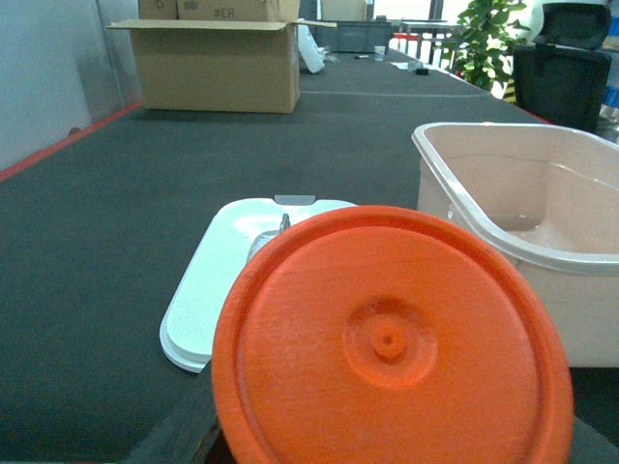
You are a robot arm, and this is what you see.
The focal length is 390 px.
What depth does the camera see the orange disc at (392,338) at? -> 6.5 cm.
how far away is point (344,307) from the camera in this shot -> 6.5 cm.
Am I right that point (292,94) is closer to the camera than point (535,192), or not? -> No.
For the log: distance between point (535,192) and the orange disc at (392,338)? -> 56.8 cm.
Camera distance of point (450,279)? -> 6.6 cm.
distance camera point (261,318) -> 6.4 cm.
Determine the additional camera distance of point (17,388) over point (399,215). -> 27.1 cm.
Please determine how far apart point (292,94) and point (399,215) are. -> 118.6 cm.
